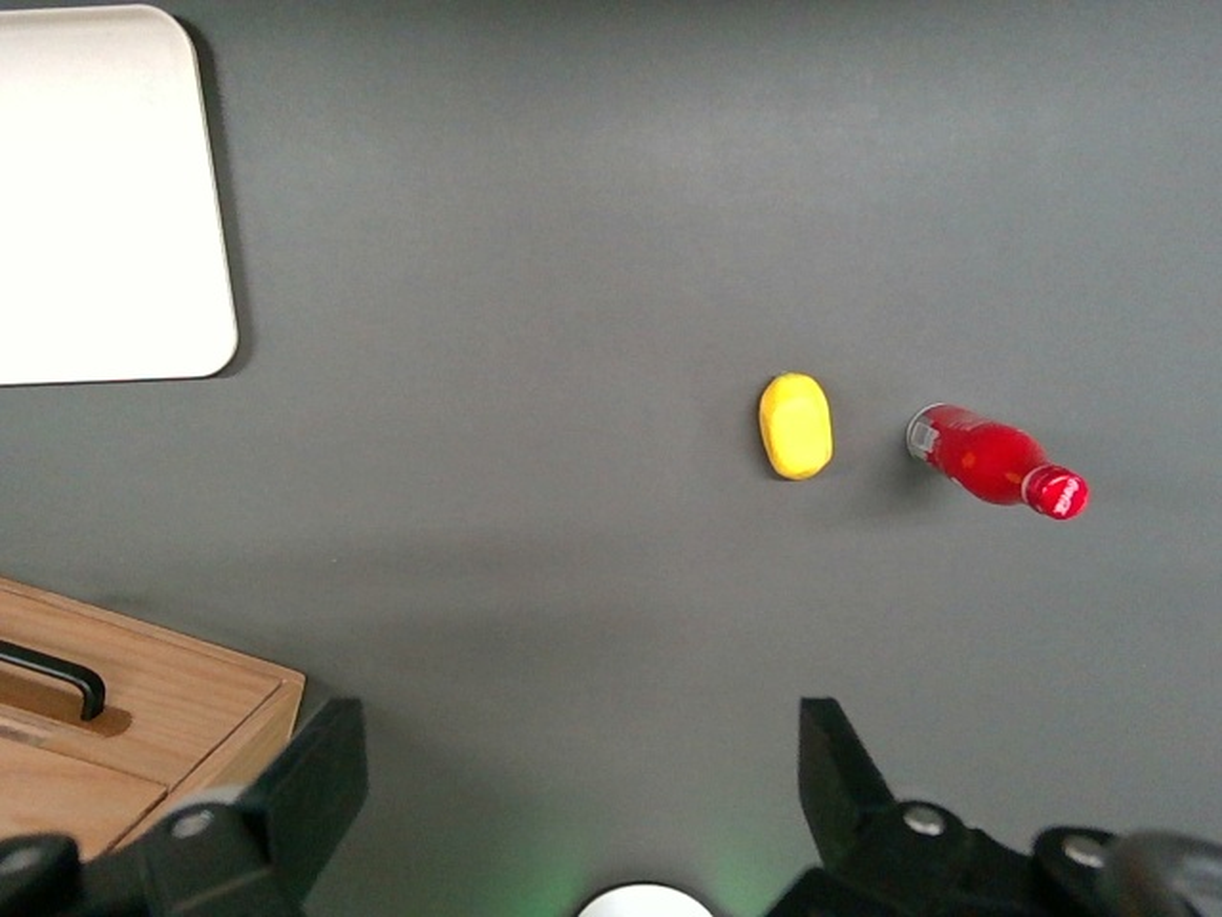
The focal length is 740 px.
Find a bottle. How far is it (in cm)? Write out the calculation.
Position in the image: (982, 453)
Endpoints: (983, 500), (1011, 428)
Span in pixels = sqrt((1011 - 983)^2 + (500 - 428)^2) = 77 px
Physical span ≈ 5.0 cm
Distance from the camera = focal length * physical span / span in pixels = 740 * 5.0 / 77 = 48.1 cm
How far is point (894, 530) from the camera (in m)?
0.598
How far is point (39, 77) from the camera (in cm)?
53.6
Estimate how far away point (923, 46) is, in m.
0.524
